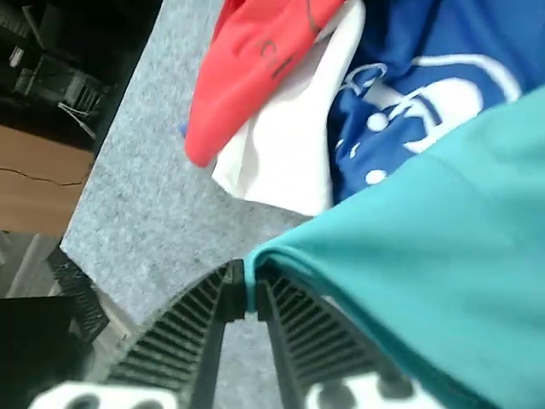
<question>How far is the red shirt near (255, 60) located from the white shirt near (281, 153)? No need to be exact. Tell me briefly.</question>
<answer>About 62 mm apart.</answer>
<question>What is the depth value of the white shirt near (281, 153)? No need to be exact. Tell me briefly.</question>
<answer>Estimated at 244 mm.</answer>
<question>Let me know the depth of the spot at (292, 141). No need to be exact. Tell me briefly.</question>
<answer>That's 234 mm.</answer>
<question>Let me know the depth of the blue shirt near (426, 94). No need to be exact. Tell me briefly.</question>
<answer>Somewhere near 231 mm.</answer>
